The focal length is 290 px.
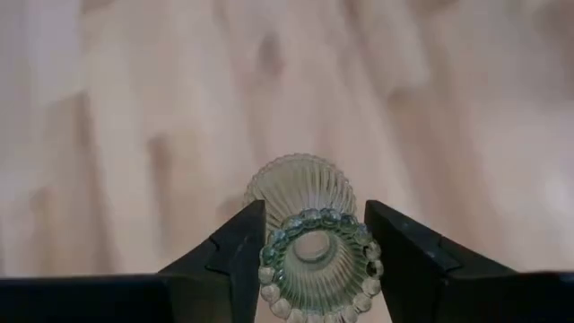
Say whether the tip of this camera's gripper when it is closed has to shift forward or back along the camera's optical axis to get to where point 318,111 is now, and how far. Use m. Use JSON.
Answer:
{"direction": "forward", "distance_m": 0.110}

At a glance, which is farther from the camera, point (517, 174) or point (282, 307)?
point (517, 174)

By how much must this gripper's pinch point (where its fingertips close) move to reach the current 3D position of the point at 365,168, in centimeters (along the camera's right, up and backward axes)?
(4.2, 1.4, -10.1)

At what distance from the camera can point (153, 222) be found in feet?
0.728

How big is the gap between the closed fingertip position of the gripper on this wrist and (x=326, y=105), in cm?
12.7

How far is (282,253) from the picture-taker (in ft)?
0.305

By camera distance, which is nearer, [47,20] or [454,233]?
[454,233]

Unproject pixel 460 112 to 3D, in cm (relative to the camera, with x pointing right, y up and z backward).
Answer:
(12.0, 3.6, -20.9)

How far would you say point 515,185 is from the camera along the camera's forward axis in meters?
0.198

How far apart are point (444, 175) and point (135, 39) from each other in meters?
0.267

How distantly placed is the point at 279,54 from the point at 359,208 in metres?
0.133

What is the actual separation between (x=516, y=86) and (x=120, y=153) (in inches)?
11.89

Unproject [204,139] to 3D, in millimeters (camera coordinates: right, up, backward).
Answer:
(-69, 17, -226)

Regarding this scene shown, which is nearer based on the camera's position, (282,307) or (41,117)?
(282,307)

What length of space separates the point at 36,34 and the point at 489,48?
1.226 feet

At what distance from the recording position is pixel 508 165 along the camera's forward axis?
20.1 cm

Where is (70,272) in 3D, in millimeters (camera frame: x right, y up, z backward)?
(-172, -85, -223)

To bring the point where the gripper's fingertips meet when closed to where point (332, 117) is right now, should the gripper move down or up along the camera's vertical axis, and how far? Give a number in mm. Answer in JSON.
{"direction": "up", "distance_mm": 51}

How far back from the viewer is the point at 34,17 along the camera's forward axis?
0.845 feet

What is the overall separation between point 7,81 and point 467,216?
387 mm

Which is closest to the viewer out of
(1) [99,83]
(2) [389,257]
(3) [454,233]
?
(2) [389,257]

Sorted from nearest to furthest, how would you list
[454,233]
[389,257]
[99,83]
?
[389,257], [454,233], [99,83]

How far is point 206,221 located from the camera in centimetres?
21.7

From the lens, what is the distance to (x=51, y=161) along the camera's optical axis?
0.780ft

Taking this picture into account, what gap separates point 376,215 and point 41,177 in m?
0.273

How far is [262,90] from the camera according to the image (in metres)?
0.227

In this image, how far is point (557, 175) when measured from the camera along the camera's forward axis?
19.6 cm
